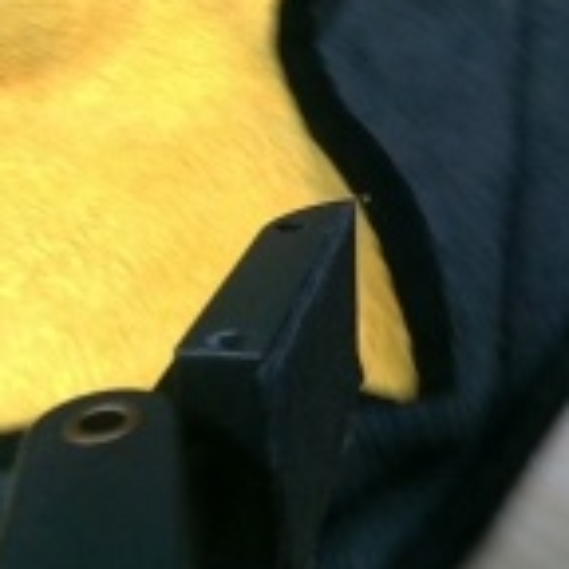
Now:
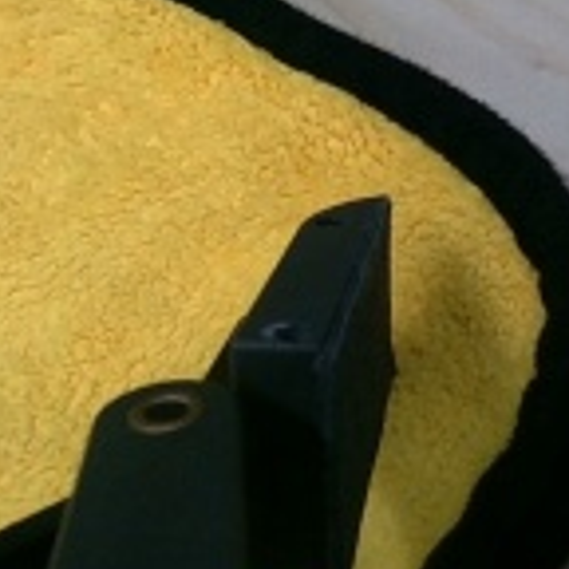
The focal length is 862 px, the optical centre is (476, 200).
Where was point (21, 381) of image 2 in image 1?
out of view
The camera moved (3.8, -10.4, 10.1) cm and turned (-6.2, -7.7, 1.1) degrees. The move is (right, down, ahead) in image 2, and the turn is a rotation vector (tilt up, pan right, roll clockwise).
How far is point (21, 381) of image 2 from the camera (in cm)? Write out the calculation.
Match in image 1: out of view, so can't triangulate
Estimated depth ≈ 10.6 cm
